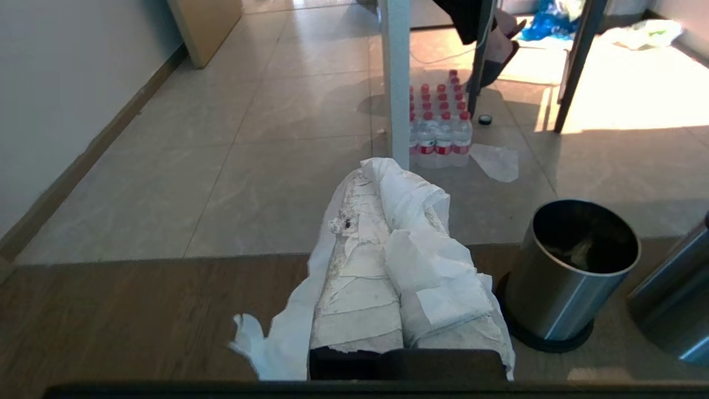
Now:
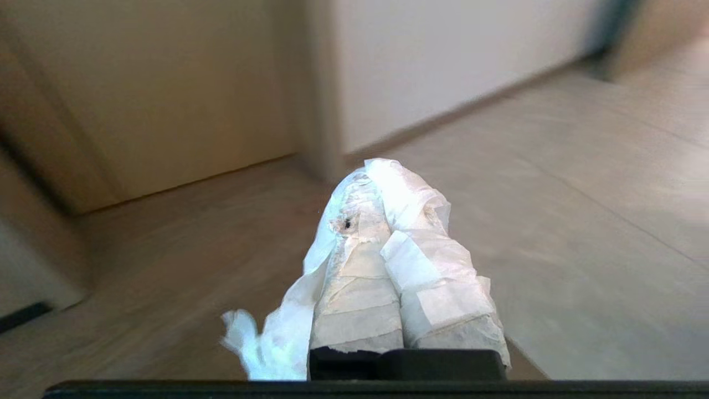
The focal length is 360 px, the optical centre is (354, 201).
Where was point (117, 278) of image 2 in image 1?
out of view
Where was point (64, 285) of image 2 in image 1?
out of view
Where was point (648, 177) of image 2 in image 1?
hidden
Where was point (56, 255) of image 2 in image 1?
out of view
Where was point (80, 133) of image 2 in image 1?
out of view
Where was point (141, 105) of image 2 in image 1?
out of view
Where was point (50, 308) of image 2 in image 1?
out of view
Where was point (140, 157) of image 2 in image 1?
out of view
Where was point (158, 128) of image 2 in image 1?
out of view
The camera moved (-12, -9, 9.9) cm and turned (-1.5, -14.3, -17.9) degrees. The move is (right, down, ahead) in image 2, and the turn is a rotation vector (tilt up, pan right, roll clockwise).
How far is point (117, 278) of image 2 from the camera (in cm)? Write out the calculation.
Same point in image 1: out of view, so can't triangulate
Estimated depth: about 104.8 cm
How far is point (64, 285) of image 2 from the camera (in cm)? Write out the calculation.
Same point in image 1: out of view, so can't triangulate
Estimated depth: about 95.1 cm
